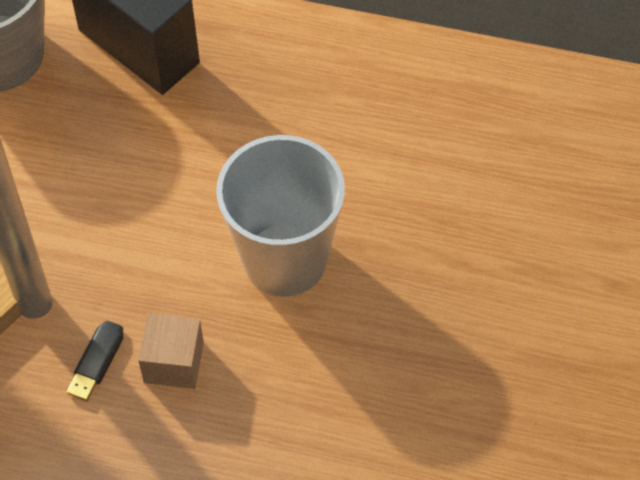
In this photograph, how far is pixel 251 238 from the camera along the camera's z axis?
2.956 ft

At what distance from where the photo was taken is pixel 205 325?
964 mm

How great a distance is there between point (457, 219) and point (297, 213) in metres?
0.095

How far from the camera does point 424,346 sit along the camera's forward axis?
3.136 ft

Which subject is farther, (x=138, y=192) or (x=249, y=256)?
(x=138, y=192)

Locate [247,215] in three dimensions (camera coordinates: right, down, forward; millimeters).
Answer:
(-41, -14, 966)

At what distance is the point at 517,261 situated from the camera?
0.982m

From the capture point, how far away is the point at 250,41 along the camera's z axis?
1.061 metres

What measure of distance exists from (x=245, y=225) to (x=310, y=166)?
56mm

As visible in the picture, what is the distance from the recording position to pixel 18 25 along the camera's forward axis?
985 mm

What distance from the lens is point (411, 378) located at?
94.6 cm

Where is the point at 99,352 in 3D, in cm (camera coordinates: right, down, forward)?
(-12.3, 6.3, 94.8)

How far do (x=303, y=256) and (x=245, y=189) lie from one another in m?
0.058

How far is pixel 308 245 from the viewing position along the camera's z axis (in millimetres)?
910

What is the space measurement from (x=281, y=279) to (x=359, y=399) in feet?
0.260
